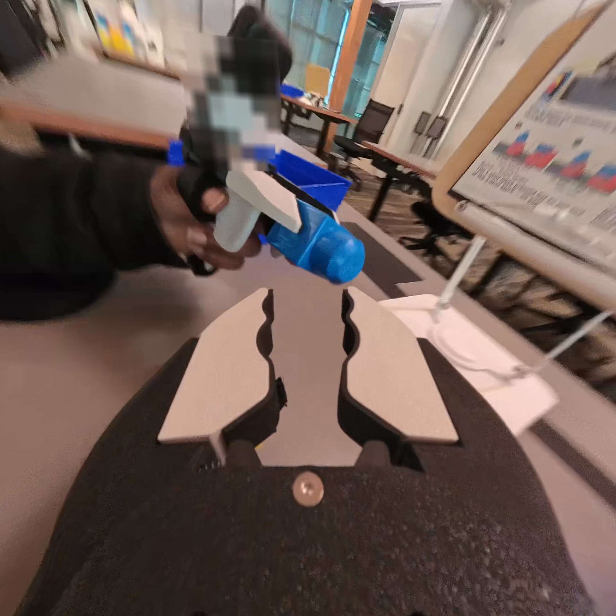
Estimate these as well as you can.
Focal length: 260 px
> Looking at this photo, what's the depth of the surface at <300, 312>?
From where the picture was taken, the surface at <300, 312> is about 0.347 m away.
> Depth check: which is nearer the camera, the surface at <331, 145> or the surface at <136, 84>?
When the surface at <331, 145> and the surface at <136, 84> are compared by distance to the camera, the closer is the surface at <136, 84>.
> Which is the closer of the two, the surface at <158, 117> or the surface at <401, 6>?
Depth-wise, of the surface at <158, 117> and the surface at <401, 6>, the nearer is the surface at <158, 117>.
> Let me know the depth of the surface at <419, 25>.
Looking through the camera, the surface at <419, 25> is about 4.065 m away.
